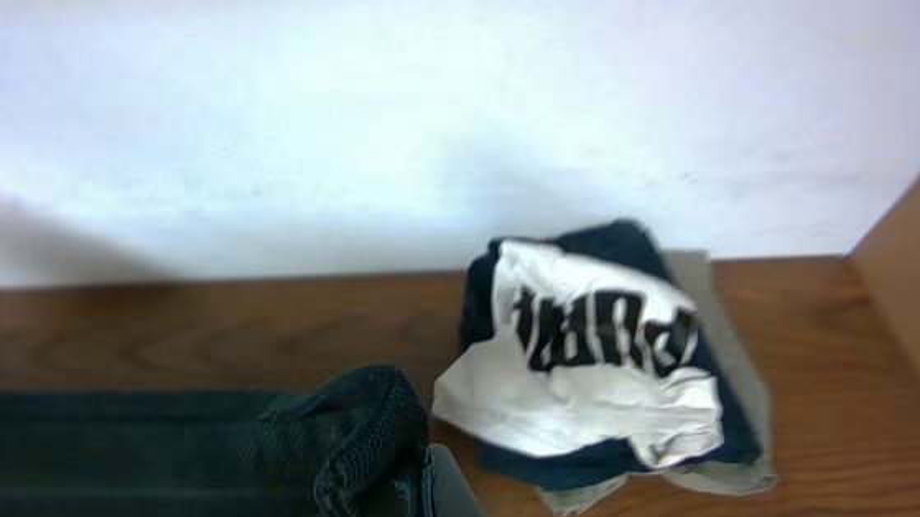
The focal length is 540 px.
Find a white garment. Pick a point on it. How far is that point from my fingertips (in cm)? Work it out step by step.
Where the fingertips would meet: pixel (415, 490), depth ≈ 9.5 cm
White garment: pixel (543, 412), depth ≈ 48.0 cm
Forward = object depth - fingertip depth = 48.0 - 9.5 = 38.5 cm
Right of the fingertips ≈ 11.5 cm
Down from the fingertips ≈ 7.1 cm
Straight-line distance = sqrt(forward^2 + right^2 + down^2) = sqrt(38.5^2 + 11.5^2 + 7.1^2) = 40.8 cm
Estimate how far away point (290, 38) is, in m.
0.44
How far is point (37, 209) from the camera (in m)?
0.59
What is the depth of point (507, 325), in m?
0.52
